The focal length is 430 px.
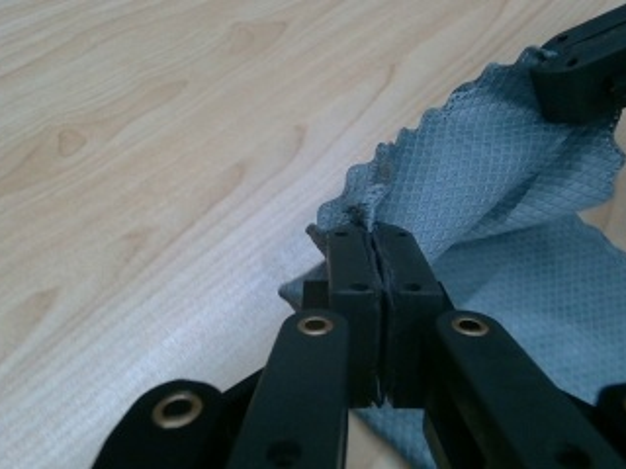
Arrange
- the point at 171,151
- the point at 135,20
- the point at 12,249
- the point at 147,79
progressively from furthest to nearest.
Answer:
1. the point at 135,20
2. the point at 147,79
3. the point at 171,151
4. the point at 12,249

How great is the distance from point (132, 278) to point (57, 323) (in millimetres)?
27

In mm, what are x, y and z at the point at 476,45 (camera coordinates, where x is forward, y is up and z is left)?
(229, 104, -90)

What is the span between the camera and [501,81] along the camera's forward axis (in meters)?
0.12

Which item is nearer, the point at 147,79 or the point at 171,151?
the point at 171,151

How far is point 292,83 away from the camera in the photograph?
0.680 ft

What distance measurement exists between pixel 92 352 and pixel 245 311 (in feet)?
0.17

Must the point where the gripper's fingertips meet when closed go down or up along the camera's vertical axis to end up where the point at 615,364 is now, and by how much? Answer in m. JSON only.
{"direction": "down", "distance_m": 0.032}

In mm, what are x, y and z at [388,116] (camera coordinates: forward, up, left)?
(199, 56, -36)

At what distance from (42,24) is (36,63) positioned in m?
0.03

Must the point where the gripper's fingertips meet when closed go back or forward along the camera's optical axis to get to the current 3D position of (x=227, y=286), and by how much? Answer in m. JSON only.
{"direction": "forward", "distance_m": 0.039}

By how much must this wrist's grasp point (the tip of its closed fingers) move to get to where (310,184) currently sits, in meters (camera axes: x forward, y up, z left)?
(0.064, 0.028, 0.014)

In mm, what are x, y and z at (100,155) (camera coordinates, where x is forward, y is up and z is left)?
(179, 33, 89)

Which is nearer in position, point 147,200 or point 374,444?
point 374,444

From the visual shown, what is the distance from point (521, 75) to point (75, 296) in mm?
160

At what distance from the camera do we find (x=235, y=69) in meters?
0.21

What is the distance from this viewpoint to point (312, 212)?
170mm

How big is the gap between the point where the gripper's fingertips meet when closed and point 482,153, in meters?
0.05

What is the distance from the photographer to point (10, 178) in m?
0.17

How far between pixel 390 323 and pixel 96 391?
105 mm

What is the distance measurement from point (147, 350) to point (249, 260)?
0.149 ft

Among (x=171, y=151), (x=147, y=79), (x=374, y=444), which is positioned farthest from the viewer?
(x=147, y=79)

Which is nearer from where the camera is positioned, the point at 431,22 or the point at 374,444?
the point at 374,444

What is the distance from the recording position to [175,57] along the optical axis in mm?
212

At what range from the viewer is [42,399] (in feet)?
0.43

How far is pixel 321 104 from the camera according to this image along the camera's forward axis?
20.1cm

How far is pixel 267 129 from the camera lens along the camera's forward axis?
191 mm
